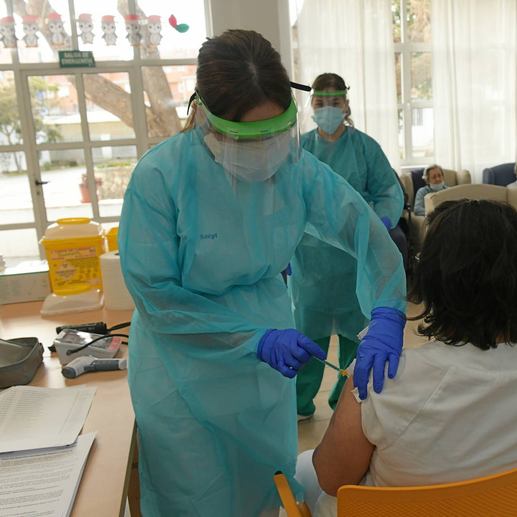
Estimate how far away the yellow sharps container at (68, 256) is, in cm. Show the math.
Endpoints: (72, 217), (72, 294)
Real span ≈ 27.2 cm
Span in the image = 294 − 217 = 77 px
Focal length ≈ 580 px
Distance from the camera = focal length × real span / span in the image = 580 × 27.2 / 77 = 204.9 cm
